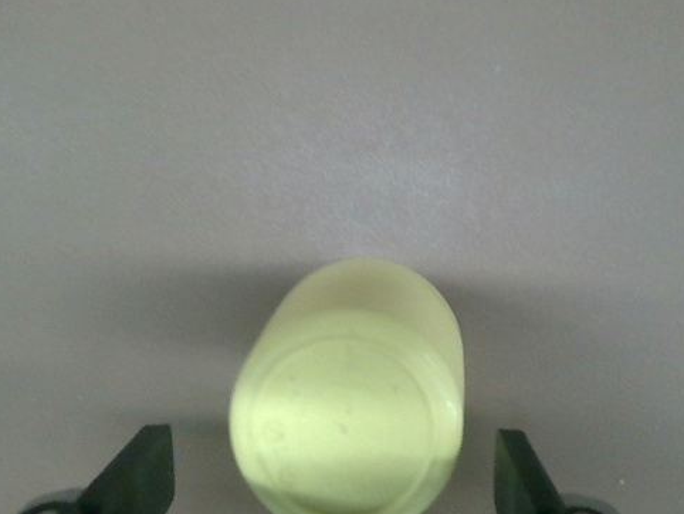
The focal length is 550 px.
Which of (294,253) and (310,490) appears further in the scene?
(294,253)

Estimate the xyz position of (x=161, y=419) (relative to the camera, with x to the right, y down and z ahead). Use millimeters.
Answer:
(-71, 64, 222)

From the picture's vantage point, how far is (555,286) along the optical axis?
207mm

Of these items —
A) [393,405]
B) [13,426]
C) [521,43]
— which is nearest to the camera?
[393,405]

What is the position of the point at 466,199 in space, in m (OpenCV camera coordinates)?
(0.048, -0.022, 0.209)

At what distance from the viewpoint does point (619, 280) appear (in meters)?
0.204

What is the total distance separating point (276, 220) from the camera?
0.216 metres

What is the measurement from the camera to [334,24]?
212 millimetres

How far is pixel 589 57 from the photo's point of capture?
0.203m

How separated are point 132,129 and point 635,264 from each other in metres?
0.203

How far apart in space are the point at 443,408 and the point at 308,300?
0.049 meters

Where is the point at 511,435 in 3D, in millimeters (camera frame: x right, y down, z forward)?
(44, 46, 141)

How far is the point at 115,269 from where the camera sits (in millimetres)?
223

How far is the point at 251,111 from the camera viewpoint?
0.709 feet

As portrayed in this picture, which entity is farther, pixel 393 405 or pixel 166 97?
pixel 166 97

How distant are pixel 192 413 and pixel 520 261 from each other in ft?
0.463

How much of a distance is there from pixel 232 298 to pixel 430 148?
0.319 ft

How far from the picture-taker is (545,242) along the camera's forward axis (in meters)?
0.207

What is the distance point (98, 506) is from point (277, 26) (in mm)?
174

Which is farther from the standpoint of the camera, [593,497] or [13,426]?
[13,426]

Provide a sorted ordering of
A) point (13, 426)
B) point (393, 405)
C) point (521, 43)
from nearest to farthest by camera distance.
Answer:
point (393, 405)
point (521, 43)
point (13, 426)

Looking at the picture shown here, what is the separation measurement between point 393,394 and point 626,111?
15.0 cm

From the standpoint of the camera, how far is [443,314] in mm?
196
